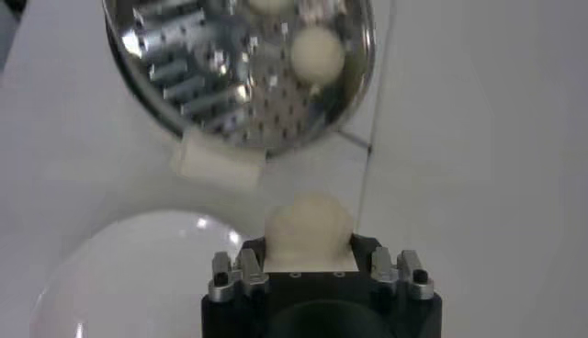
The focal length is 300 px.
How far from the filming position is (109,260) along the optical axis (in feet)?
1.374

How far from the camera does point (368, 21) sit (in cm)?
38.3

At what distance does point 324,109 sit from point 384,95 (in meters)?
0.301

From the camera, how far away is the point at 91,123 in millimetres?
425

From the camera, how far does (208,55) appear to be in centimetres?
35.5

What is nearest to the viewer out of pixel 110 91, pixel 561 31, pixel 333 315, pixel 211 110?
pixel 333 315

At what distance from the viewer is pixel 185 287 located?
462mm

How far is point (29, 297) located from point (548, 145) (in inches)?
45.04

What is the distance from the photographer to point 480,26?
29.28 inches

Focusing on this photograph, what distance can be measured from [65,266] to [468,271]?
0.742m

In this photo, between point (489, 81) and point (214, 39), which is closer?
point (214, 39)

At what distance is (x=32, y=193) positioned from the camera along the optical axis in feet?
1.283

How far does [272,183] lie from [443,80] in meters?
0.459

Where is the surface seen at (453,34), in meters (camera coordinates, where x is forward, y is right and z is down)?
(0.703, 0.368, -0.328)

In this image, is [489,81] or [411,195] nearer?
[411,195]

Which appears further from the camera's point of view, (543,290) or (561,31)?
(561,31)

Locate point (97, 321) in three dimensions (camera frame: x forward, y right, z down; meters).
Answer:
(0.410, -0.272, 0.202)

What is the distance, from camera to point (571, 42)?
2.980ft

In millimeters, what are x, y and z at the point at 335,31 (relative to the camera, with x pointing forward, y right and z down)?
(408, 53, -193)

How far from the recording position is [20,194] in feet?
1.266

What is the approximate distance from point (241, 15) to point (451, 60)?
0.533m

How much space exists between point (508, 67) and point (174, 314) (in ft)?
3.064

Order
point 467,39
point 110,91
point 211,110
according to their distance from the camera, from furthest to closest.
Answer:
point 467,39 → point 110,91 → point 211,110
